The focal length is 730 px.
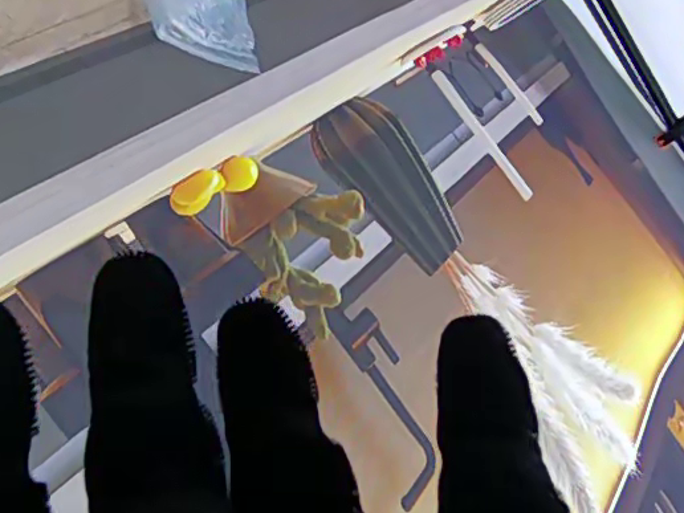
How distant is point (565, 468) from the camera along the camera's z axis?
0.740 metres

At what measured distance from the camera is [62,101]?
538mm

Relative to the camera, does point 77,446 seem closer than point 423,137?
Yes

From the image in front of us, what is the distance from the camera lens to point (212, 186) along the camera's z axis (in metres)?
0.590

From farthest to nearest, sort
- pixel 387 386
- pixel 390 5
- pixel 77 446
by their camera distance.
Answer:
1. pixel 390 5
2. pixel 387 386
3. pixel 77 446

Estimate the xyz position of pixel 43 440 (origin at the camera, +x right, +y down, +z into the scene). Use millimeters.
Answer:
(-188, 116, 448)

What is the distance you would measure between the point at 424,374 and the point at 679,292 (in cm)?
54.4

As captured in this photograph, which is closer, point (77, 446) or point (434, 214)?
point (77, 446)

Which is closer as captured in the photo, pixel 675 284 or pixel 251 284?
pixel 251 284

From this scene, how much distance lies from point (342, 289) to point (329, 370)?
0.075 metres

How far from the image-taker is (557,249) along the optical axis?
2.842ft

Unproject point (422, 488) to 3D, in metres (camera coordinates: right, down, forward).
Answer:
(0.067, 0.195, 0.615)

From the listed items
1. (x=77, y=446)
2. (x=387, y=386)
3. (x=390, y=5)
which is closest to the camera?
(x=77, y=446)

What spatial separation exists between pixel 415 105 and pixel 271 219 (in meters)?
0.257

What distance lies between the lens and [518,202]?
2.786 feet

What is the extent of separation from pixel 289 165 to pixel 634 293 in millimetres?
530

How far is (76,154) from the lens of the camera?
0.528m

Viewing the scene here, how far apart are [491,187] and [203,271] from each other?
0.394 meters

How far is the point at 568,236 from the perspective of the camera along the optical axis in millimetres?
893

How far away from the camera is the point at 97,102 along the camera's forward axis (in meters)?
0.554

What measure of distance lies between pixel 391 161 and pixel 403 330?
0.177 meters

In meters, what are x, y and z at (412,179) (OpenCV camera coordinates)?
(0.071, -0.078, 0.737)

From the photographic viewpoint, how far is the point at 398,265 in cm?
68.3
